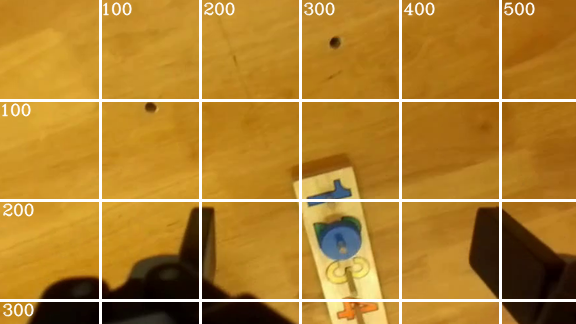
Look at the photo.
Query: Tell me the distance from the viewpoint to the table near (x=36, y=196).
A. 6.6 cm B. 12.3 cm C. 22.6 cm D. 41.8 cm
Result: D
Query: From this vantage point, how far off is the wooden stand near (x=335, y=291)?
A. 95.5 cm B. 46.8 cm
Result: B
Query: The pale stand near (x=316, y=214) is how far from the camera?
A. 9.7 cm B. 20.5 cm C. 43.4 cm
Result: C
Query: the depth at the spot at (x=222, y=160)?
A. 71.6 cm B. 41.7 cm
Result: B
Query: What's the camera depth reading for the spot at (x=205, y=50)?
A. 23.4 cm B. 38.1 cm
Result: B
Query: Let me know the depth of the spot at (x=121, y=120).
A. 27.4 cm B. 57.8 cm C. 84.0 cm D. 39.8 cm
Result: D
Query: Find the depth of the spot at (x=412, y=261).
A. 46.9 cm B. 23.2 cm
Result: A
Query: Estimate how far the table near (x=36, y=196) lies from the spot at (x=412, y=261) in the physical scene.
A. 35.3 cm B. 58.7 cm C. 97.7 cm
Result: A
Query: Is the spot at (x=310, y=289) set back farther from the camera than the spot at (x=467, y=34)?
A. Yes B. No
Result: A
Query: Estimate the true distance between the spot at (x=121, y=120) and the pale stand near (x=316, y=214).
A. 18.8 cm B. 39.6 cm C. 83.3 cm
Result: A
